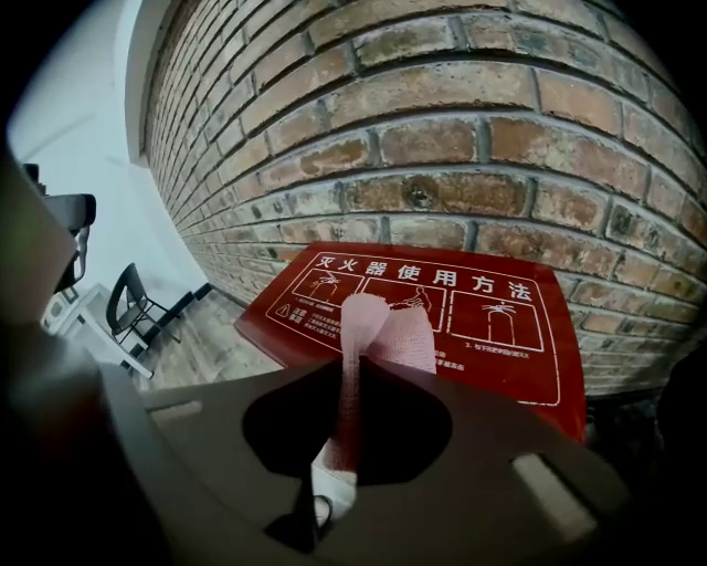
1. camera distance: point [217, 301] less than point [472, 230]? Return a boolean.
false
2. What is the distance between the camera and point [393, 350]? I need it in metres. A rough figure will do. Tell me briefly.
The camera is separated from point [393, 350] by 0.11 m.
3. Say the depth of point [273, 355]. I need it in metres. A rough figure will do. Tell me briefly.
In this image, the depth of point [273, 355] is roughly 0.14 m.
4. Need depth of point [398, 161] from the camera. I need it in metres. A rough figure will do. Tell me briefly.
Measured from the camera, point [398, 161] is 0.17 m away.
